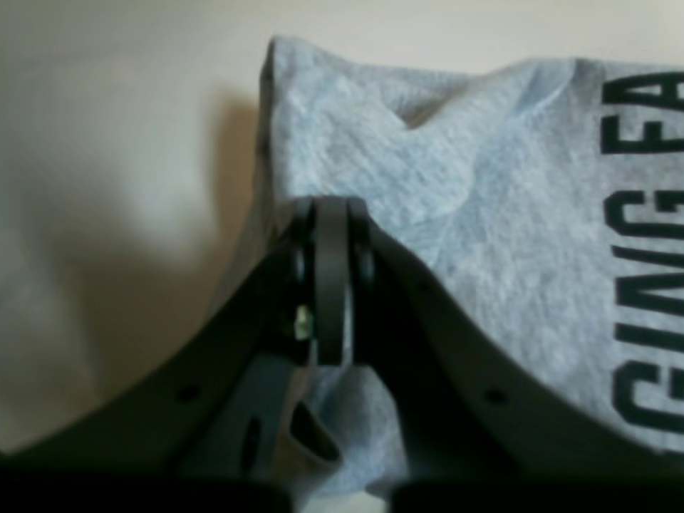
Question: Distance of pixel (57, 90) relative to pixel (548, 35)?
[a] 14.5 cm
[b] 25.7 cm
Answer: [b]

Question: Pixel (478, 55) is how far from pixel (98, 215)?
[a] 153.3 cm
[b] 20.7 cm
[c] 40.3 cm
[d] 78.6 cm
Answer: [b]

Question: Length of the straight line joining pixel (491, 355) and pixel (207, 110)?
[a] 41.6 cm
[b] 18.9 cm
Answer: [b]

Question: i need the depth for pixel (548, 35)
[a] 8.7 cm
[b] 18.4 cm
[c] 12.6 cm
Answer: [b]

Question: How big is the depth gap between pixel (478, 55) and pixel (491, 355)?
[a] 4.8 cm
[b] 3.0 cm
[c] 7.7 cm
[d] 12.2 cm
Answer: [d]

